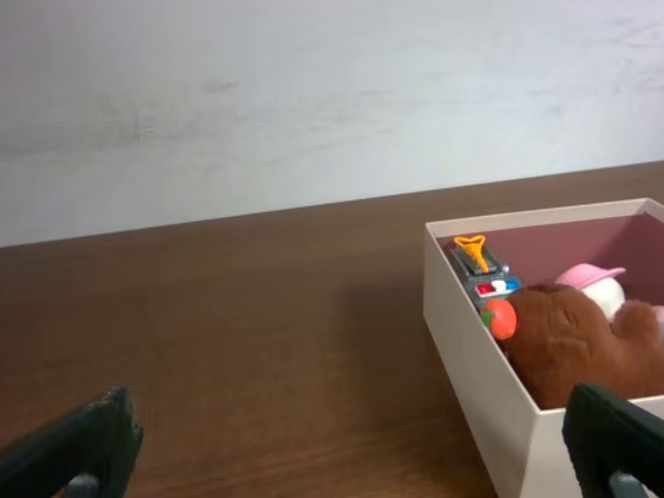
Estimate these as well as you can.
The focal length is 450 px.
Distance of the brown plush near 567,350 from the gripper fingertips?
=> The fingertips are 0.195 metres from the brown plush near 567,350.
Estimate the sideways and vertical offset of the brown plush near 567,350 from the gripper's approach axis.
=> The in-plane displacement from the gripper axis to the brown plush near 567,350 amounts to 0.118 metres right and 0.087 metres down.
